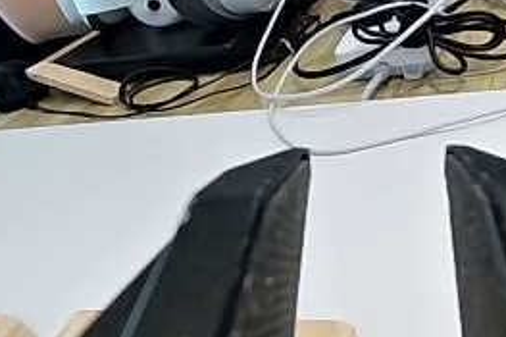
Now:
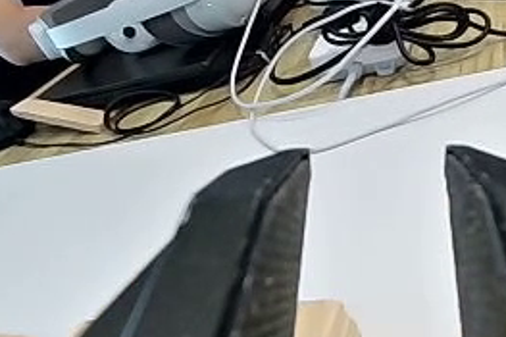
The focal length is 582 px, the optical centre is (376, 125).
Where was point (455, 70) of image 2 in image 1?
[485, 83]
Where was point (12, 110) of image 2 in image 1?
[27, 72]
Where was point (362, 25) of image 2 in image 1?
[394, 26]
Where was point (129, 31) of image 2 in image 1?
[154, 4]
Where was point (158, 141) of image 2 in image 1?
[172, 122]
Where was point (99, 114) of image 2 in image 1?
[114, 86]
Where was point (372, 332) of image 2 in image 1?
out of view
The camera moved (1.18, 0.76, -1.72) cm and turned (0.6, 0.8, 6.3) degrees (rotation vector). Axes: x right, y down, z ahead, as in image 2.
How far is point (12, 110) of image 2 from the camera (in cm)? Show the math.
Match in image 1: (27, 72)
Lens distortion: small
With the camera's turn undone = (27, 72) rotated by (-0.6, -0.8, -6.3) degrees = (13, 117)
Disparity in y = 117 - 110 = 7 px, too small to triangulate
Estimated depth ≈ 63.1 cm
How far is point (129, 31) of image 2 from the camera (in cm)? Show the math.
Match in image 1: (154, 4)
Lens distortion: small
With the camera's turn undone = (154, 4) rotated by (-0.6, -0.8, -6.3) degrees = (133, 35)
Disparity in x = 133 - 129 = 4 px, too small to triangulate
Estimated depth ≈ 67.4 cm
